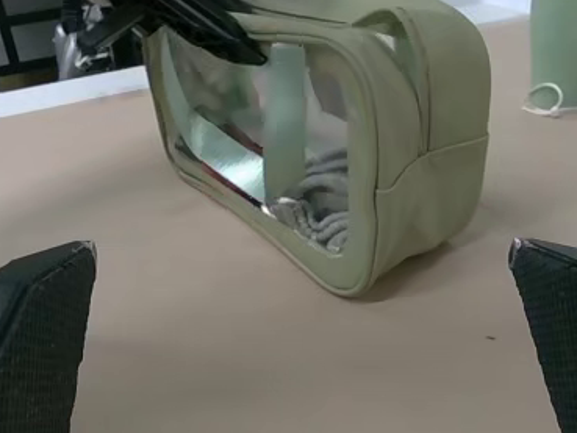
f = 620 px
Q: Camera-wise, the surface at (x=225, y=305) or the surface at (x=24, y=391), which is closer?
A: surface at (x=24, y=391)
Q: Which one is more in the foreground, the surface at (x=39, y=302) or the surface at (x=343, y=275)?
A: surface at (x=39, y=302)
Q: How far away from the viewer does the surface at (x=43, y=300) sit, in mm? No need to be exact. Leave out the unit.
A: 76
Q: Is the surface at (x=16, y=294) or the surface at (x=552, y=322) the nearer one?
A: surface at (x=16, y=294)
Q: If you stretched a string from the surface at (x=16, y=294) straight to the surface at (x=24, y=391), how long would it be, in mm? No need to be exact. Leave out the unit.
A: 11
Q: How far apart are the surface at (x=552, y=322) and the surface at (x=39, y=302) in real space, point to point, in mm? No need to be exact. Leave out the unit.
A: 72
